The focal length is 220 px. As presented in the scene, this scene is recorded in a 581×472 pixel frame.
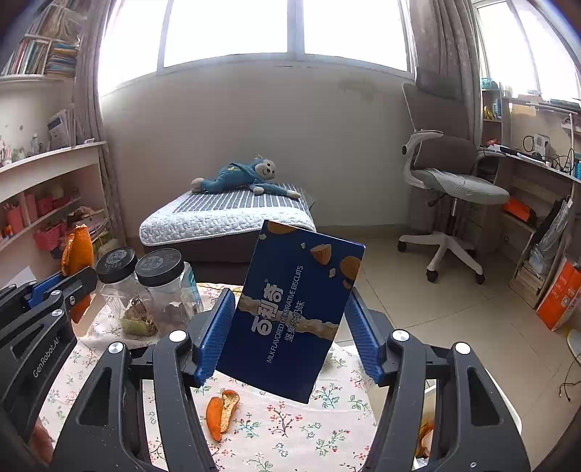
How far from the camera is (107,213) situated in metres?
1.013

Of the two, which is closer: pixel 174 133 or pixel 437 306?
pixel 437 306

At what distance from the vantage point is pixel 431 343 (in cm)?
60.9

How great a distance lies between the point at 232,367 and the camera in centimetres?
10.2

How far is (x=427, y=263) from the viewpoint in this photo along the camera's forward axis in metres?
1.072

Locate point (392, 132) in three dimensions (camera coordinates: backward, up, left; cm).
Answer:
(-112.3, 62.0, -60.1)

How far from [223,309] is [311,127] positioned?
3.863 feet

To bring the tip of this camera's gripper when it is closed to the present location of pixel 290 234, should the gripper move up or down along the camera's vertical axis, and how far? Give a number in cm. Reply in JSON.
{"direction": "up", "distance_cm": 3.8}

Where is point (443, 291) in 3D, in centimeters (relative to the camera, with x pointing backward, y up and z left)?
(-85.2, -25.1, -71.4)

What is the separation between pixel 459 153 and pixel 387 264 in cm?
77.8

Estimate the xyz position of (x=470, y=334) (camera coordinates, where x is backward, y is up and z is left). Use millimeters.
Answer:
(-595, -375, -693)

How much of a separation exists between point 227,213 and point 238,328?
1.898 ft

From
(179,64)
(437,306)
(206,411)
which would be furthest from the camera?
(179,64)

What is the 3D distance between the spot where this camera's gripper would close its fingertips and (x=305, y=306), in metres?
0.024

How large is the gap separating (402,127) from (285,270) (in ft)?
4.531

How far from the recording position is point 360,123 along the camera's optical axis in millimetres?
1095

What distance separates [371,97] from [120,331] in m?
1.467

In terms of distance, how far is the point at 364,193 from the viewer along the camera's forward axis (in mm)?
1275

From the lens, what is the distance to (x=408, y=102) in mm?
932

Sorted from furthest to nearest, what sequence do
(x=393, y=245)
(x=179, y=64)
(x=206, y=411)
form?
(x=393, y=245) > (x=179, y=64) > (x=206, y=411)

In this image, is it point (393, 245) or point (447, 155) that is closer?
point (447, 155)

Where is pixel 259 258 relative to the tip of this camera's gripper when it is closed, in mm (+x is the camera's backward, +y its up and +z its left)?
(14, 26, 17)

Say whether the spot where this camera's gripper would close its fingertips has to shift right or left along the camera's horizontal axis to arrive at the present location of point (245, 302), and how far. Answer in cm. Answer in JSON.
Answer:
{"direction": "left", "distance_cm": 2.5}

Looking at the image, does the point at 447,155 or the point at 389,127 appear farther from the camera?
the point at 389,127

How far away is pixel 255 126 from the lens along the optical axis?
1059 mm

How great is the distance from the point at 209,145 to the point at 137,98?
23.14 inches

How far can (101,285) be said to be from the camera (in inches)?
11.49
